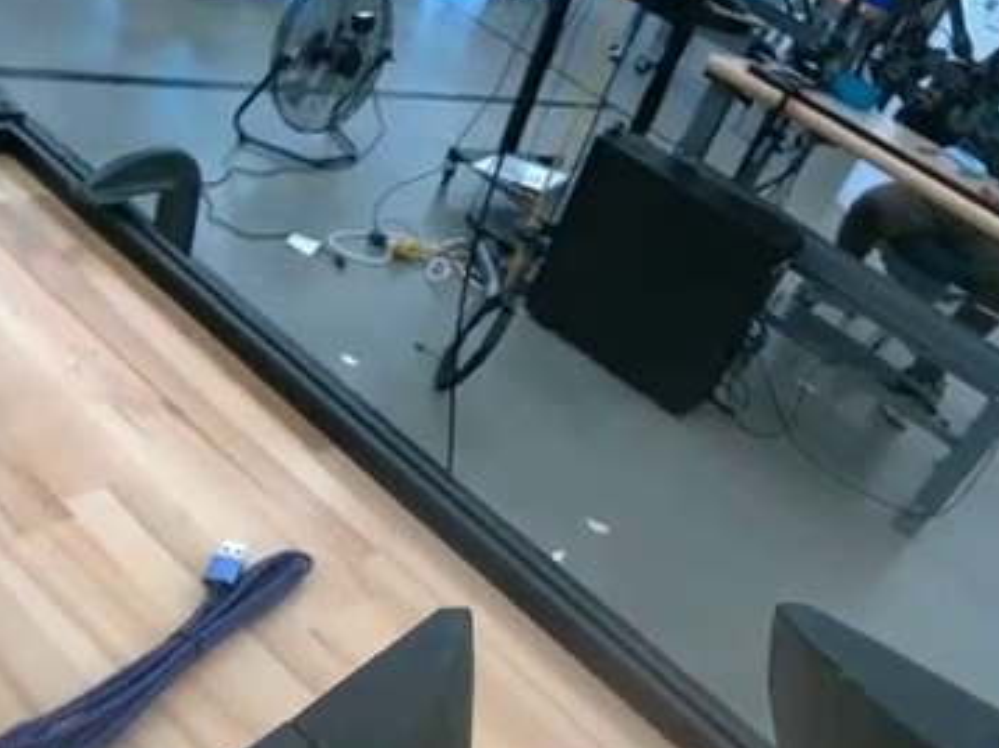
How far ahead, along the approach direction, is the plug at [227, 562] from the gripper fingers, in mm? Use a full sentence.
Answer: The axial distance from the jaws to the plug at [227, 562] is 293mm.
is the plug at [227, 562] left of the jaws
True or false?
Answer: True.
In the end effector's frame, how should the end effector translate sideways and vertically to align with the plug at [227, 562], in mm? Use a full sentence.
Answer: In the end effector's frame, pointing the fingers straight at the plug at [227, 562] calls for a shift of 161mm to the left and 127mm down.
